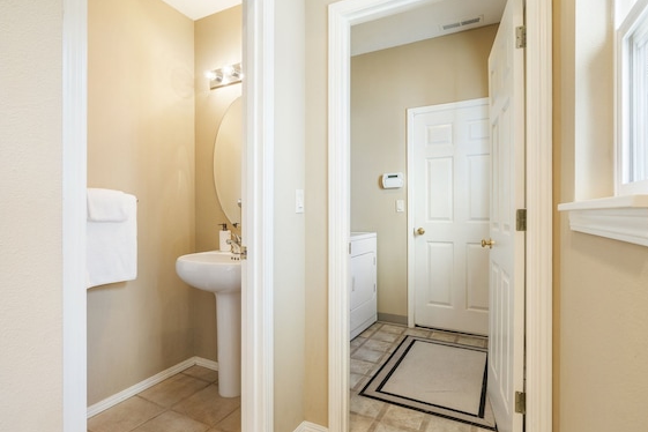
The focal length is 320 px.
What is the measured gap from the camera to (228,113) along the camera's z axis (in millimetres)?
2270

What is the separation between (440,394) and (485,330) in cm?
124

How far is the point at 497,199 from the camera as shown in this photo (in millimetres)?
1749

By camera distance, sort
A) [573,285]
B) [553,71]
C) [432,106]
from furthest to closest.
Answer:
[432,106] → [553,71] → [573,285]

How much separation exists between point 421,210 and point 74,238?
297 cm

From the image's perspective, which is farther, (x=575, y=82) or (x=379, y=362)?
(x=379, y=362)

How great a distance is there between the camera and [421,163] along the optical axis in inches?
127

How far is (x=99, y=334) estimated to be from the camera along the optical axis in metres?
1.80

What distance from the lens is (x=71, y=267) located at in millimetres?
681

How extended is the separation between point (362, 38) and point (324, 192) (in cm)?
220

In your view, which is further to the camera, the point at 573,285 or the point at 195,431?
the point at 195,431

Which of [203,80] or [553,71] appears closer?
[553,71]

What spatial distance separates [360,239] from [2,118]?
8.51ft

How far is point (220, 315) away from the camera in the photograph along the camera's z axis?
75.4 inches

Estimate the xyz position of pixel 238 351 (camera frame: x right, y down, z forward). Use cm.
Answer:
(-53, 84, 193)

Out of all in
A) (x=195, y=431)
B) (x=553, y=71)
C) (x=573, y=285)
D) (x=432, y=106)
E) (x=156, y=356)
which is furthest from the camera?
(x=432, y=106)

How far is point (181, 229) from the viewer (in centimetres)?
233

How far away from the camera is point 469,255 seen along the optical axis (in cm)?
304

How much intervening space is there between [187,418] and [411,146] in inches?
114

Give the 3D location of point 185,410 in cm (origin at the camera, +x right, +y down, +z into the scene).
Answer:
(-80, 112, 178)

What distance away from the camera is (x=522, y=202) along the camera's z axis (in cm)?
132

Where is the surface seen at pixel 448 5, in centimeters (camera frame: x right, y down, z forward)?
(99, -168, 262)

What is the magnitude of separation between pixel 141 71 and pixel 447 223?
9.16ft
